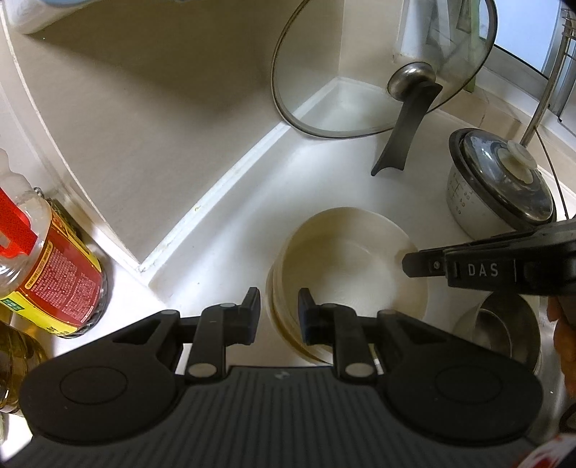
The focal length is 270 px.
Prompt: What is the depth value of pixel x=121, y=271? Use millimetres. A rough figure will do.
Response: 273 millimeters.

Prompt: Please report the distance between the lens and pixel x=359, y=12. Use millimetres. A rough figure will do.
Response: 340 millimeters.

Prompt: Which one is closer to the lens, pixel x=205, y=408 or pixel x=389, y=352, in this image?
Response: Pixel x=205, y=408.

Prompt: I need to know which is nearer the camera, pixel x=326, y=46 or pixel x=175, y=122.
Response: Pixel x=175, y=122.

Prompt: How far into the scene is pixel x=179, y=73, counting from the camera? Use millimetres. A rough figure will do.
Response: 165 millimeters.

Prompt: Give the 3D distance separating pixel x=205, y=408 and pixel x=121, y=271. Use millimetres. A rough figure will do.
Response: 288 millimeters.

